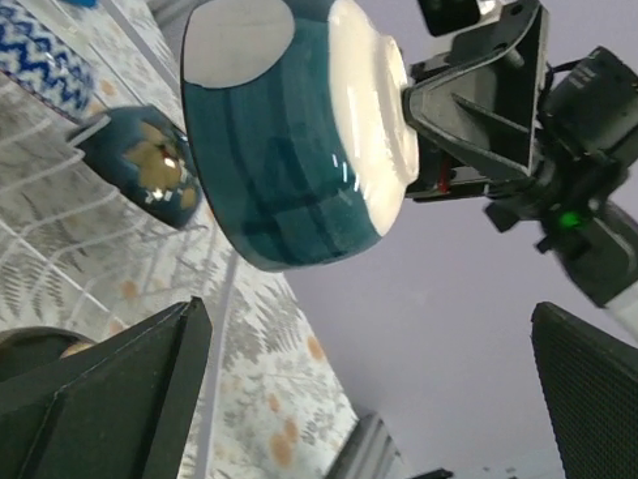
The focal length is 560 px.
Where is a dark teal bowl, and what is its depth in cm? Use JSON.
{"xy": [137, 157], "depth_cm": 43.4}
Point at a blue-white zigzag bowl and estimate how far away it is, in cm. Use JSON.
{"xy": [15, 28], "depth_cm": 37.2}
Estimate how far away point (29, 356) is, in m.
0.293
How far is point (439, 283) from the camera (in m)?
0.870
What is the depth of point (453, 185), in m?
0.315
